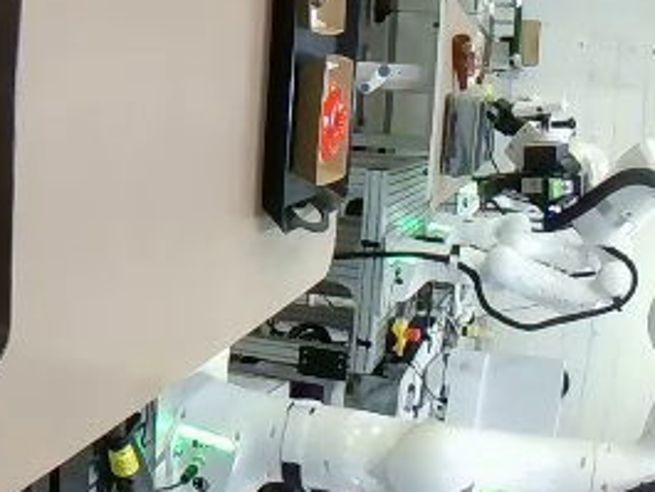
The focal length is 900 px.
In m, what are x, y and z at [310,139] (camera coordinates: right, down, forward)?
(-0.018, -0.114, 0.960)

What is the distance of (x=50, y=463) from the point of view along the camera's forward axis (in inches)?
22.06

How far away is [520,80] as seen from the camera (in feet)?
15.284

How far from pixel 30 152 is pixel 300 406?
2.350ft

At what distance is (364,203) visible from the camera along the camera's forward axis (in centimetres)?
273.4

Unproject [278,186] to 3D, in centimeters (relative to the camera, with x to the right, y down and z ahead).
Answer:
(-5.0, -6.1, 91.3)

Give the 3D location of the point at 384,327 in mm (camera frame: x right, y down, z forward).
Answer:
(180, 254, 2789)

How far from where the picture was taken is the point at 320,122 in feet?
3.146

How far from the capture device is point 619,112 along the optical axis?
4612 mm

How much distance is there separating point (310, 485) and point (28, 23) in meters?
0.798

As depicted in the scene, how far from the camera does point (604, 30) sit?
4483 millimetres

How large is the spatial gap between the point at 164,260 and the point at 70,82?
0.204 metres

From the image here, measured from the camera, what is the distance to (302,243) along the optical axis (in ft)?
3.563

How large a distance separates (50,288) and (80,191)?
0.220 ft

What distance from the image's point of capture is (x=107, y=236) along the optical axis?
604mm

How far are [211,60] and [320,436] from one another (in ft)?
1.811

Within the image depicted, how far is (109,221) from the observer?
60.7 centimetres

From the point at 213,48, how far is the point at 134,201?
181 mm
